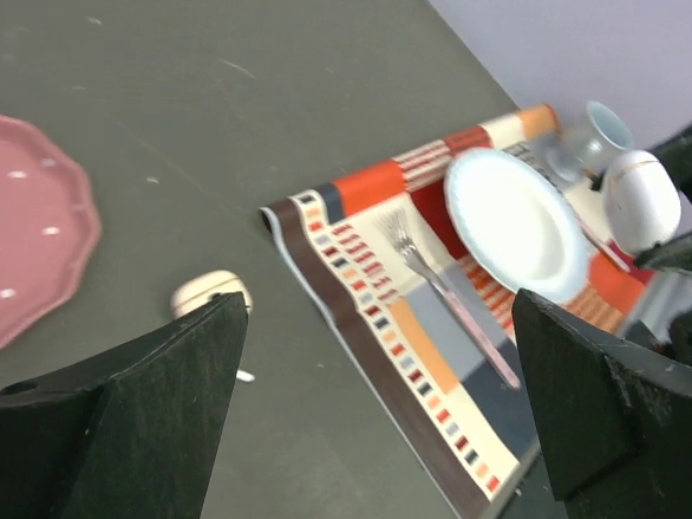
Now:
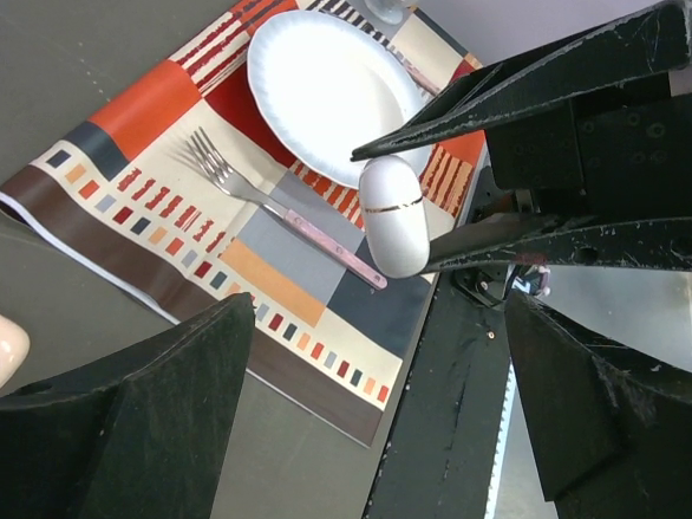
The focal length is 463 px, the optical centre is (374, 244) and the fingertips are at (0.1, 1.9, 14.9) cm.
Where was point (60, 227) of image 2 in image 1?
[291, 244]
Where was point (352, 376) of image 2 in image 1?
[468, 453]
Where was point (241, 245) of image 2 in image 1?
[405, 304]
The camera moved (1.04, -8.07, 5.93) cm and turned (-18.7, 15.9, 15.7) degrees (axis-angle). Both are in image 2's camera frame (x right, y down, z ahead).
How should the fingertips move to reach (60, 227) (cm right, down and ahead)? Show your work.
In image 1: (291, 244)
Lens distortion: small
With the camera's turn undone = (291, 244) rotated by (18.7, -15.9, -15.7) degrees = (121, 127)
Shift in y = 127 - 227 = -100 px
Pixels from centre = 127 - 244 = -117 px
Depth = (focal length * move down - pixels from centre * move ahead) / shift = (463 * (-8.07) - (-117) * 5.93) / (-100) = (-3736.41 - (-693.81)) / (-100) = -3042.6 / (-100) = 30.4 cm
Right of the camera: about -20.9 cm
Down from the camera: about -1.1 cm
From the fingertips = (right, down, depth) - fingertips = (-20.9, -1.1, 30.4) - (0.1, 1.9, 14.9) = (-21.0, -3.0, 15.5) cm
Between the fingers? no
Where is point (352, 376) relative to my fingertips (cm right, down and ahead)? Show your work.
In image 1: (468, 453)
Lens distortion: small
With the camera's turn undone = (468, 453) rotated by (18.7, -15.9, -15.7) degrees = (364, 275)
Shift in y = 275 - 376 = -101 px
Pixels from centre = 275 - 244 = 31 px
Depth = (focal length * move down - pixels from centre * move ahead) / shift = (463 * (-8.07) - 31 * 5.93) / (-101) = (-3736.41 - 183.83) / (-101) = -3920.24 / (-101) = 38.8 cm
Right of the camera = (x - centre x) * depth / focal length = (352 - 374) * 38.8 / 463 = -1.8 cm
Down from the camera = (y - centre y) * depth / focal length = (376 - 244) * 38.8 / 463 = 11.1 cm
From the fingertips = (right, down, depth) - fingertips = (-1.8, 11.1, 38.8) - (0.1, 1.9, 14.9) = (-1.9, 9.2, 23.9) cm
Between the fingers? no
